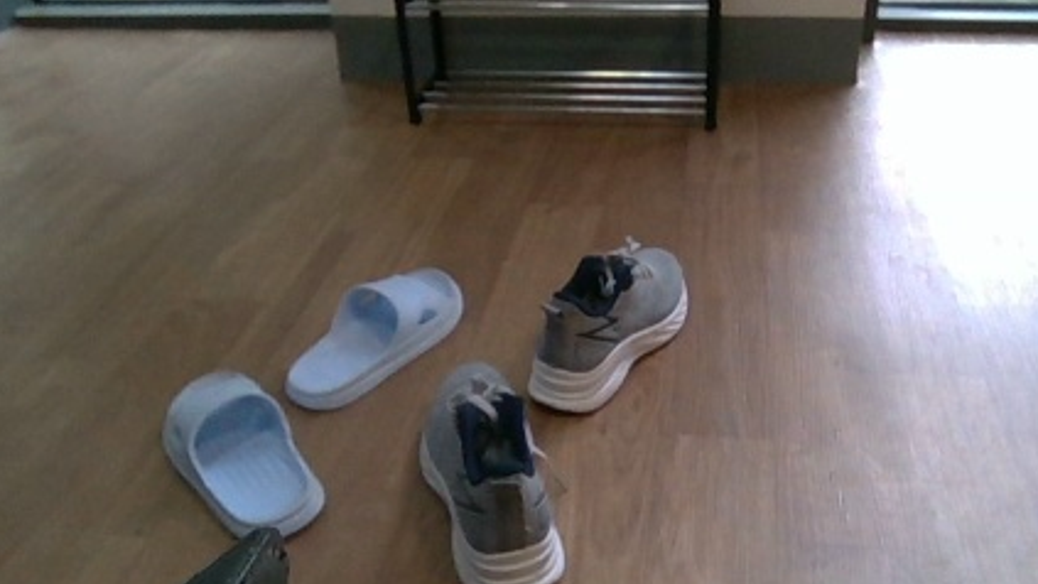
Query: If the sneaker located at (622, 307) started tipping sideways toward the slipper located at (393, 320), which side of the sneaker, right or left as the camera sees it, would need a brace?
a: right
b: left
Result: b
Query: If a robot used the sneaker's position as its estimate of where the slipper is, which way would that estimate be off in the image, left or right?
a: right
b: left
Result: a
